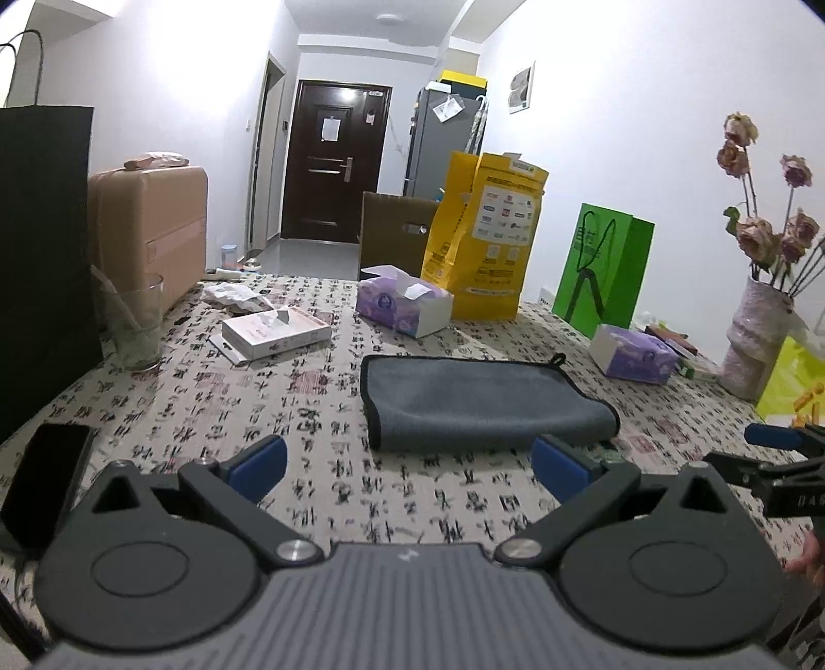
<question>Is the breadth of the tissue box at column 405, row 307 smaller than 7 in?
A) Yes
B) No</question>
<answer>A) Yes</answer>
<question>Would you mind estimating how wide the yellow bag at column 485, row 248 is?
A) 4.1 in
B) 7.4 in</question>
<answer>B) 7.4 in</answer>
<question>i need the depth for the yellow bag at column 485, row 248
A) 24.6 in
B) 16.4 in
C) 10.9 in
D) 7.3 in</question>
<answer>A) 24.6 in</answer>
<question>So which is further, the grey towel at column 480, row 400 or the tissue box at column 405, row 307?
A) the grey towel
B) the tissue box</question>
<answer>B) the tissue box</answer>
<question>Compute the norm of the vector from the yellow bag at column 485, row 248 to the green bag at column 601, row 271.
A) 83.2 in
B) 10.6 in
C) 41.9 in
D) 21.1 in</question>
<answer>B) 10.6 in</answer>
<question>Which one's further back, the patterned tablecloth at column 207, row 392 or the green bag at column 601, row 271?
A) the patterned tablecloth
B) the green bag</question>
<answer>B) the green bag</answer>
